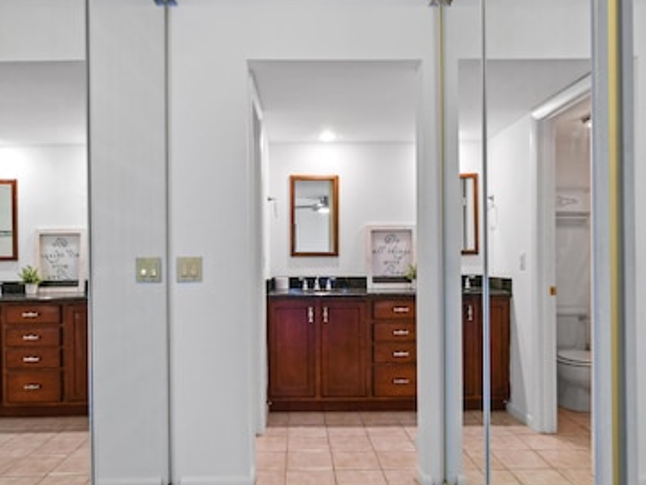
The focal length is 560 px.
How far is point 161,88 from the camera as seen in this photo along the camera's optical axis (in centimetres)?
263

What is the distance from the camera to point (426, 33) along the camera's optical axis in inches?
112

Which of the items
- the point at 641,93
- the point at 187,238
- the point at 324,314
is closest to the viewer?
the point at 641,93

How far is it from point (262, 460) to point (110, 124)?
84.9 inches

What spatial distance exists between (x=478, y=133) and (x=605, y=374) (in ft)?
3.69

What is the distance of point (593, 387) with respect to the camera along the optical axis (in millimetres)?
1185

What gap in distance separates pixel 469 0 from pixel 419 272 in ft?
4.16

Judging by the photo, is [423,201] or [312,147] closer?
[423,201]

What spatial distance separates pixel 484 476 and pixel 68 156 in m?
1.73

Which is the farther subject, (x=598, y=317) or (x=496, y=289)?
(x=496, y=289)

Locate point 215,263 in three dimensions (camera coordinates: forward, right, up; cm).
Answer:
(271, -53, -11)

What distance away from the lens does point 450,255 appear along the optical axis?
2644 mm

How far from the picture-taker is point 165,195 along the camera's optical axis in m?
2.66

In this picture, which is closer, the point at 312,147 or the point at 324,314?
the point at 324,314

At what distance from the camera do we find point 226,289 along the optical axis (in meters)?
2.71

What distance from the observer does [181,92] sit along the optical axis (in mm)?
2726

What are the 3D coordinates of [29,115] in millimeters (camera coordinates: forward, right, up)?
(1195, -640, 275)

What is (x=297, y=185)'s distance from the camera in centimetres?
515

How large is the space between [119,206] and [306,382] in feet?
8.80

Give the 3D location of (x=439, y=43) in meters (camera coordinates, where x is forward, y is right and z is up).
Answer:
(2.82, 0.57, 0.98)

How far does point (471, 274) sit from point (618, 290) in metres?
1.01

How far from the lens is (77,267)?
4.65 ft

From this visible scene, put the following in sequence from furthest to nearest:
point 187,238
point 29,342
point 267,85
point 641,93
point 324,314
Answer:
1. point 324,314
2. point 267,85
3. point 187,238
4. point 29,342
5. point 641,93
